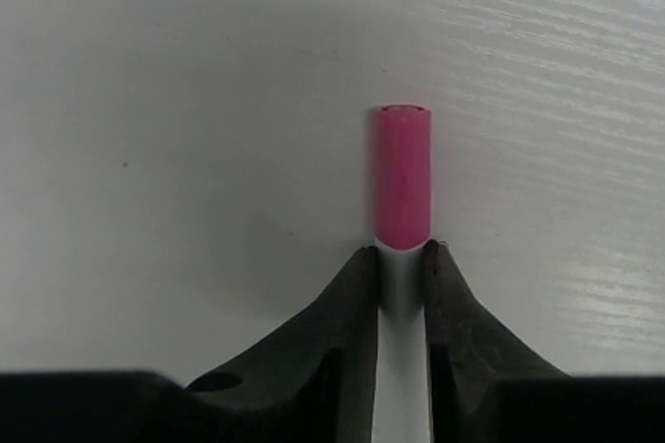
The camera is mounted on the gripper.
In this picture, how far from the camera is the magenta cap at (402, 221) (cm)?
14.2 centimetres
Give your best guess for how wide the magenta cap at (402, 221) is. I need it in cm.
1.3 centimetres
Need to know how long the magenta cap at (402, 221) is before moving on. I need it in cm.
3.2 centimetres
